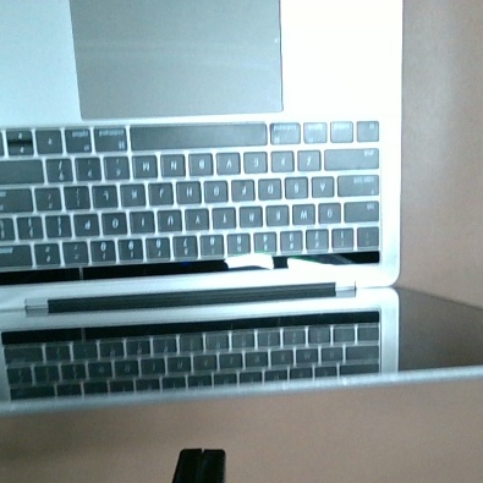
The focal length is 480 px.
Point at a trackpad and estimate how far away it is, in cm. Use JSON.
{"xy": [153, 58], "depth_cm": 30.8}
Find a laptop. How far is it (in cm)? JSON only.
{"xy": [159, 153], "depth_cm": 32.0}
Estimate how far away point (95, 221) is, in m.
0.323
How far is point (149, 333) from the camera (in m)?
0.285
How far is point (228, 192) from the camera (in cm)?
32.9
